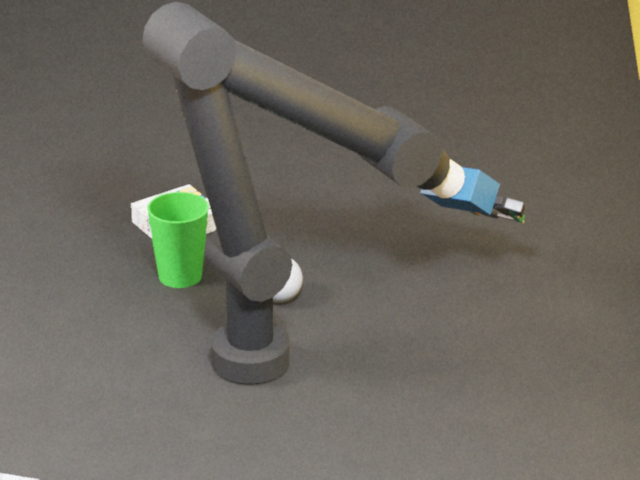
In this picture, how far from the camera is the cup @ column 178, row 236 (meters)? Digits only. Answer: 2.48
What distance separates the point at column 202, row 227 from the camera (meters)? Digits only. Answer: 2.50
Camera distance of the point at column 523, row 269 (meters)? Digits only. Answer: 2.57
Need depth of the point at column 267, row 79 from the camera. In meters, please. Digits only. Answer: 2.19
Say which is nearer to the lens: the point at column 51, row 385 or the point at column 613, row 115. Answer: point at column 51, row 385
At what distance from the camera does the point at column 537, row 354 appear (meters)? Digits only. Answer: 2.41
